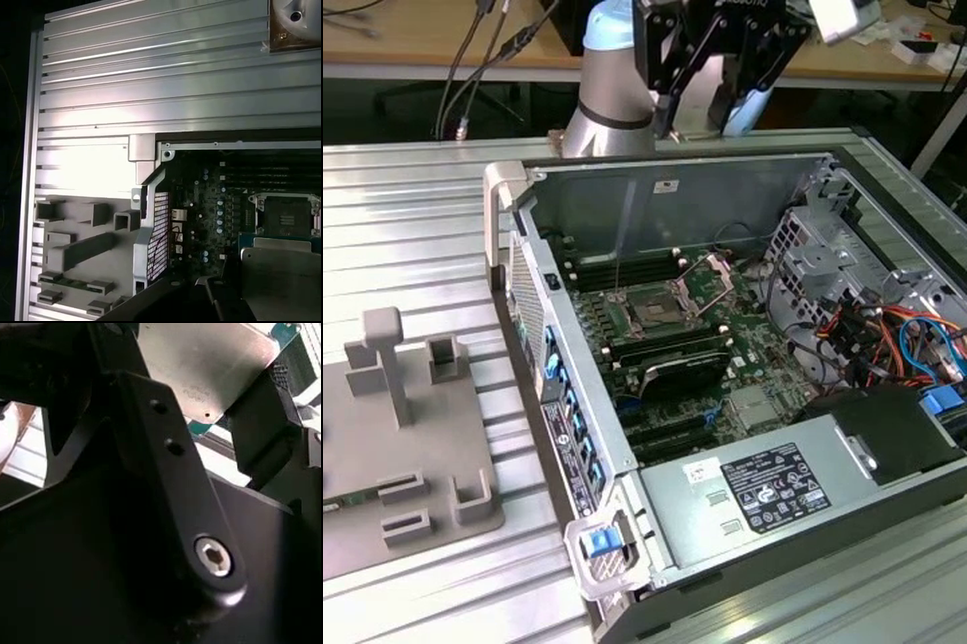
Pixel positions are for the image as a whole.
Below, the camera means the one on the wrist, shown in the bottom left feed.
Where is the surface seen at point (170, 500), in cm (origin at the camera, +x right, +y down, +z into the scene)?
(0.2, 0.3, 7.3)

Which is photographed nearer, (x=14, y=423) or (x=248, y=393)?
(x=248, y=393)

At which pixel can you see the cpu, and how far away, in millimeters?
(204, 339), 146 millimeters

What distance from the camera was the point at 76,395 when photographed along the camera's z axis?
0.108m

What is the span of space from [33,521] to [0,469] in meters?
0.540

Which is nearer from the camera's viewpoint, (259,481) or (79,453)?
(79,453)

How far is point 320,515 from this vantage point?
96mm

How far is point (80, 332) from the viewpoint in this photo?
112mm

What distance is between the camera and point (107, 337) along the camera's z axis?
4.28 inches

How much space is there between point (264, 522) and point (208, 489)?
0.021m

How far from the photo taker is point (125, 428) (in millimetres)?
86

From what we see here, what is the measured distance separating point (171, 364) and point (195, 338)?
1.2 centimetres

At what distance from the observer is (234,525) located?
0.295 feet

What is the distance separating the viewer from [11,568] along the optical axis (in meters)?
0.063

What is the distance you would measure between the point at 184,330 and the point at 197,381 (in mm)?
20

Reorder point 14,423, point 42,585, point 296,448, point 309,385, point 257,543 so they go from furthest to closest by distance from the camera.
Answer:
point 14,423 > point 309,385 > point 296,448 > point 257,543 > point 42,585

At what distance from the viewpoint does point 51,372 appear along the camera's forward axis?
108 millimetres

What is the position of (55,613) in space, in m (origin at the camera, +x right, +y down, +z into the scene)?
(-0.014, 0.017, 0.062)
